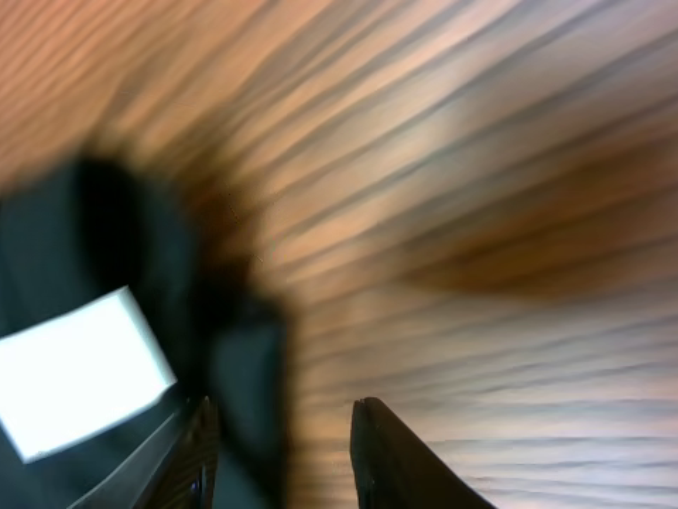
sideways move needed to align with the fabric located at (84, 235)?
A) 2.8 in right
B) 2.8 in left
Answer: B
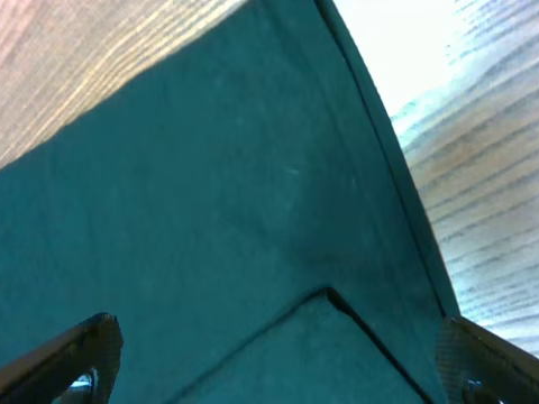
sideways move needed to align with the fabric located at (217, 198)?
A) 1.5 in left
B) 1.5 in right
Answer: A
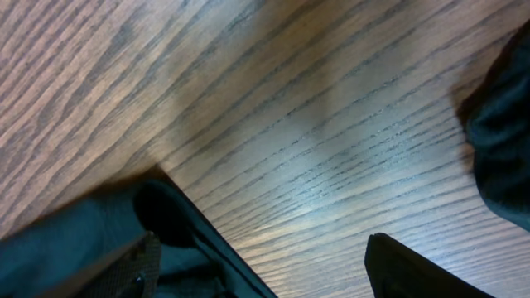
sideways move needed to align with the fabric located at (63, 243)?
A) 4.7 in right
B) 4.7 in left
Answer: B
